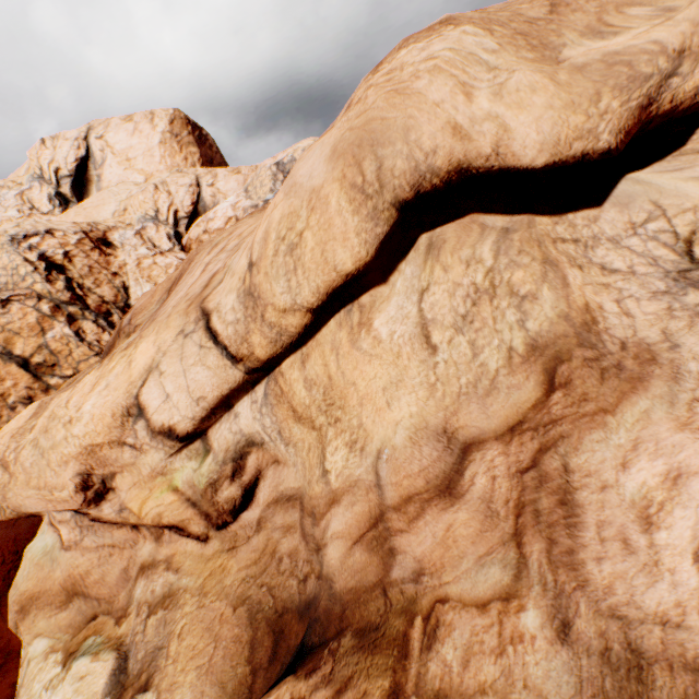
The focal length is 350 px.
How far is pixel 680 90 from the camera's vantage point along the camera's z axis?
547 centimetres

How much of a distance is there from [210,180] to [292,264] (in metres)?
41.7

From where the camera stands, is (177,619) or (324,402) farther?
(177,619)

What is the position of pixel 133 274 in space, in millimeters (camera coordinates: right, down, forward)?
(-21081, -7312, 34156)

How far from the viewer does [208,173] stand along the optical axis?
134 ft

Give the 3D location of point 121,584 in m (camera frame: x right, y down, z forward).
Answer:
(-5.62, 5.81, 8.63)

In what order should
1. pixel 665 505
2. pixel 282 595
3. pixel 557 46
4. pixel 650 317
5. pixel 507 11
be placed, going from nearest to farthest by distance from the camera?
1. pixel 665 505
2. pixel 650 317
3. pixel 557 46
4. pixel 507 11
5. pixel 282 595

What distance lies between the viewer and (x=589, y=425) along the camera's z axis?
17.2 feet

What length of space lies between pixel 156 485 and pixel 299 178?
7.24m

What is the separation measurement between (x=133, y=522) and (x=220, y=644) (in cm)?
330

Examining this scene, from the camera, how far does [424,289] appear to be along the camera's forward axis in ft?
20.5

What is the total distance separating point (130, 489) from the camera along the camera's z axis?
7.95 m

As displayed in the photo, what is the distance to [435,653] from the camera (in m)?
5.29

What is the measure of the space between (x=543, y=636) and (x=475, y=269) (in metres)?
5.55

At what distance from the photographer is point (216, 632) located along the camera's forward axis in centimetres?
754

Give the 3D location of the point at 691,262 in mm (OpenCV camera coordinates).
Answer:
(5618, -1425, 5734)

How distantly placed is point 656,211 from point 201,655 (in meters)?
12.4

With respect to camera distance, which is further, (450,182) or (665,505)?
(450,182)

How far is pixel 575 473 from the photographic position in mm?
5277

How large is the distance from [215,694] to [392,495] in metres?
5.89

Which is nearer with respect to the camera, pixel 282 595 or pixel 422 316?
pixel 422 316

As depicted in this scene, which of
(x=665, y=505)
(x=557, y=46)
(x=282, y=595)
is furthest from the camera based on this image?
(x=282, y=595)

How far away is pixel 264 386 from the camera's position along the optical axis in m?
7.25
